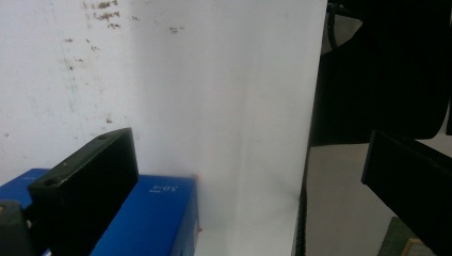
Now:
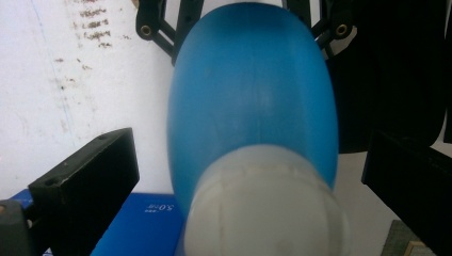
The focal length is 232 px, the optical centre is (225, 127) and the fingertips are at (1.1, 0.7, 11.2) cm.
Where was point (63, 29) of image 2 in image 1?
[73, 9]
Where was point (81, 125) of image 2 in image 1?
[89, 106]
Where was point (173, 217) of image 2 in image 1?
[177, 198]
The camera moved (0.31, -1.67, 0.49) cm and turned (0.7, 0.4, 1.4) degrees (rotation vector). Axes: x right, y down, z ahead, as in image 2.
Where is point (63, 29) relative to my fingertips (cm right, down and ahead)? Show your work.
Same point in image 1: (73, 9)
Lens distortion: small
With the camera's turn undone = (73, 9) rotated by (-0.7, -0.4, -1.4) degrees = (69, 16)
Parallax in y = 16 − 29 = -13 px
Pixels from centre = 16 − 127 = -111 px
Depth = (focal length × move down − pixels from centre × move ahead) ÷ parallax = (232 × (-1.67) − (-111) × 0.49) ÷ (-13) = (-387.44 − (-54.39)) ÷ (-13) = -333.05 ÷ (-13) = 25.6 cm
Right of the camera ≈ -18.1 cm
Down from the camera ≈ -11.0 cm
From the fingertips = (right, down, depth) − fingertips = (-18.1, -11.0, 25.6) − (1.1, 0.7, 11.2) = (-19.2, -11.7, 14.4) cm
If I closed now, would that point be between the fingertips? no
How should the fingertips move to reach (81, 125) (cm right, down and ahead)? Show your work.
Same point in image 1: (89, 106)
Lens distortion: small
With the camera's turn undone = (89, 106) rotated by (-0.7, -0.4, -1.4) degrees = (87, 112)
Parallax in y = 112 − 125 = -13 px
Pixels from centre = 112 − 127 = -15 px
Depth = (focal length × move down − pixels from centre × move ahead) ÷ parallax = (232 × (-1.67) − (-15) × 0.49) ÷ (-13) = (-387.44 − (-7.35)) ÷ (-13) = -380.09 ÷ (-13) = 29.2 cm
Right of the camera ≈ -18.3 cm
Down from the camera ≈ -0.3 cm
From the fingertips = (right, down, depth) − fingertips = (-18.3, -0.3, 29.2) − (1.1, 0.7, 11.2) = (-19.4, -1.0, 18.0) cm
If I closed now, would that point be between the fingertips? no
